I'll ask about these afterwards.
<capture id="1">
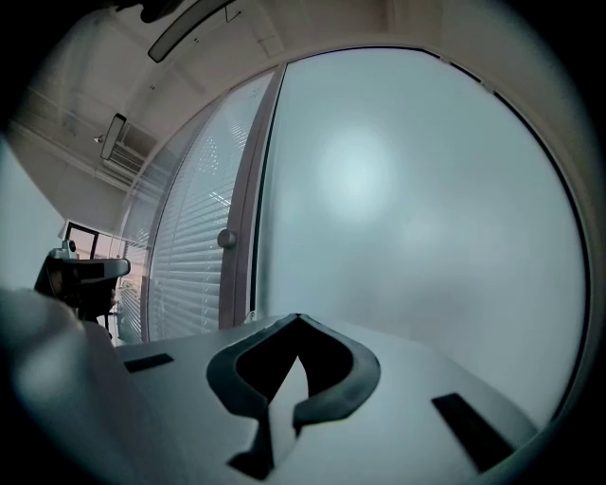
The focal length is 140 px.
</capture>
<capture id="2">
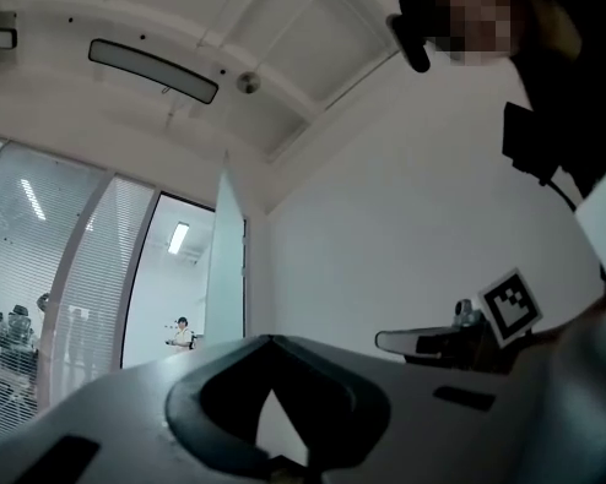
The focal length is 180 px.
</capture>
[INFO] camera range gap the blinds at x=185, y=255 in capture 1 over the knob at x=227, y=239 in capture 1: 0.070 metres
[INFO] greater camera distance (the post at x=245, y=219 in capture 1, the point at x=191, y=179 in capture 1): the point at x=191, y=179 in capture 1
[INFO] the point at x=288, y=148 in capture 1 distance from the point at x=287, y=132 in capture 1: 0.058 metres
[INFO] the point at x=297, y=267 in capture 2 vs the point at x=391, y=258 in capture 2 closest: the point at x=391, y=258 in capture 2
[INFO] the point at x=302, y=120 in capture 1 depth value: 0.285 metres
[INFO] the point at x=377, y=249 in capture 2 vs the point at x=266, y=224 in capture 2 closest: the point at x=377, y=249 in capture 2
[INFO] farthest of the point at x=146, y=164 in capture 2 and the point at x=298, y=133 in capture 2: the point at x=298, y=133 in capture 2
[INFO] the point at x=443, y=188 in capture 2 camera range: 0.858 metres
